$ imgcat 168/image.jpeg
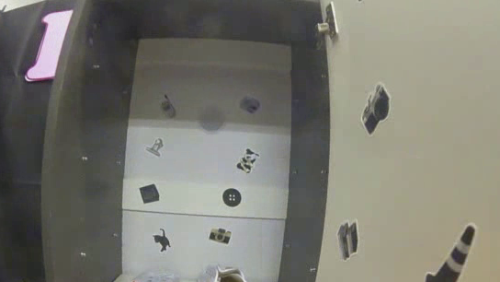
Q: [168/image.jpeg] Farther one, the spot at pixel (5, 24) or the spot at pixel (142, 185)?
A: The spot at pixel (5, 24).
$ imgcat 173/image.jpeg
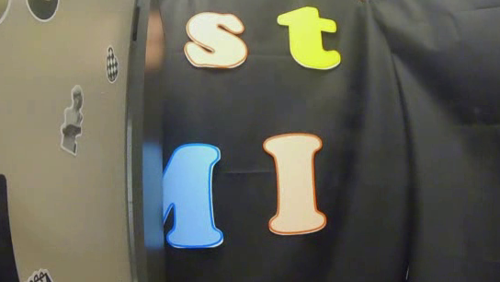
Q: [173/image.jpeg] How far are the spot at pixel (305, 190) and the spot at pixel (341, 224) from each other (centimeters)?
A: About 14.6 cm.
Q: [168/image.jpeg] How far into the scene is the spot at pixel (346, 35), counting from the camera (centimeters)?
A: About 36.5 cm.
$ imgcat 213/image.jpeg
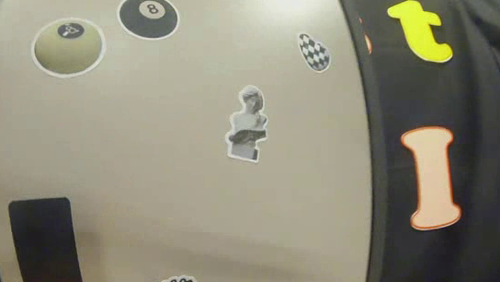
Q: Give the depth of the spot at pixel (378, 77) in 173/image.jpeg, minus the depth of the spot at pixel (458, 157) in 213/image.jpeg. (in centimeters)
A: 15.2 cm.
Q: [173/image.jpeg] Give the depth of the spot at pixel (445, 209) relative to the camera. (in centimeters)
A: About 63.6 cm.
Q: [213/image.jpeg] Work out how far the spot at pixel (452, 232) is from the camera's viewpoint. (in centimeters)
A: About 62.8 cm.
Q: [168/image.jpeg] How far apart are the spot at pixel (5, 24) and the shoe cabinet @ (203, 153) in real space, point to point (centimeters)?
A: About 102.3 cm.
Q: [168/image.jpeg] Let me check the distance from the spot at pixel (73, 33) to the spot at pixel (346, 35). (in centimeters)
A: About 35.9 cm.
